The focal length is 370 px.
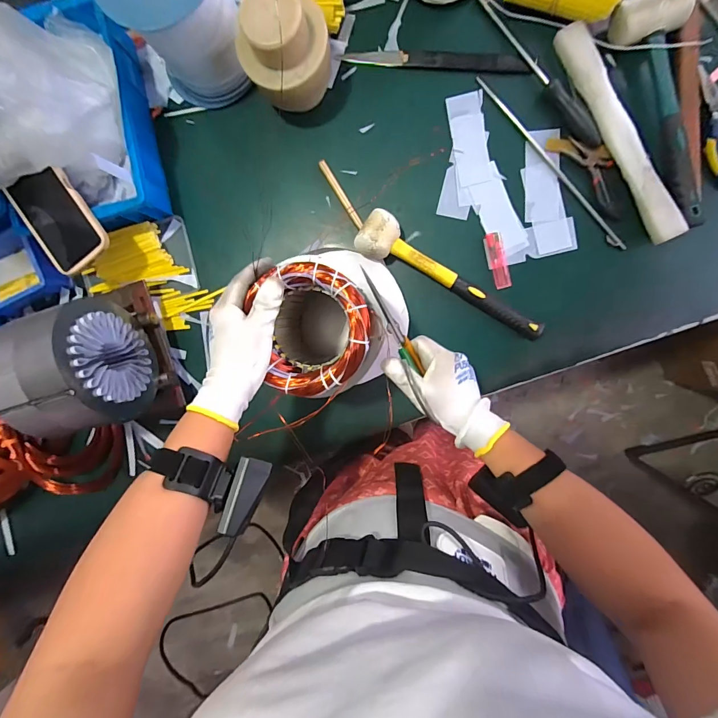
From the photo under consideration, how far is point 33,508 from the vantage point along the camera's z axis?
676mm

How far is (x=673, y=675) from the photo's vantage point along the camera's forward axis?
263 mm

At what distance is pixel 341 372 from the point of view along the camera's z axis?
384 millimetres

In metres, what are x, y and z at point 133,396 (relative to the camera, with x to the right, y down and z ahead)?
(-0.293, 0.048, 0.484)

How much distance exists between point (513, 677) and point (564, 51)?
2.161ft

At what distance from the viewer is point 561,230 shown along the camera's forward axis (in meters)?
0.517

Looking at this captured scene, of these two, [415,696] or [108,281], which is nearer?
[415,696]

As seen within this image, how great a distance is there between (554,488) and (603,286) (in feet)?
1.059

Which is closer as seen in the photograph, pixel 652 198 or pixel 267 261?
pixel 267 261

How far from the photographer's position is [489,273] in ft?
1.743

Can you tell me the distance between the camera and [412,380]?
381 millimetres

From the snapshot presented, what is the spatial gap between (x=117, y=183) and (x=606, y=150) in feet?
2.176

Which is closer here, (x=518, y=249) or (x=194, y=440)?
(x=194, y=440)

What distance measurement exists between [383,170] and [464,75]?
0.163 meters

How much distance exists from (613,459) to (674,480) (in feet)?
0.575

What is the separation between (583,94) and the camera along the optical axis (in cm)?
48.4

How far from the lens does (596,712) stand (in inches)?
6.83

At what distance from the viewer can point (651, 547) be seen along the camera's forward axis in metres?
0.310

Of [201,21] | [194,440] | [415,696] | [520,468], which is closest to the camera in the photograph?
[415,696]

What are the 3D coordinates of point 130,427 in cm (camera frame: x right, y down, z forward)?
(-37.3, 11.2, 61.0)

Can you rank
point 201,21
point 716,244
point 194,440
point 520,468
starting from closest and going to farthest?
point 194,440 → point 520,468 → point 201,21 → point 716,244

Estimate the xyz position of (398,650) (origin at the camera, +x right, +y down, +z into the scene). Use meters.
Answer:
(0.022, 0.164, 0.211)

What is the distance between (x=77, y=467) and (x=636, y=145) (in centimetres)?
95.0
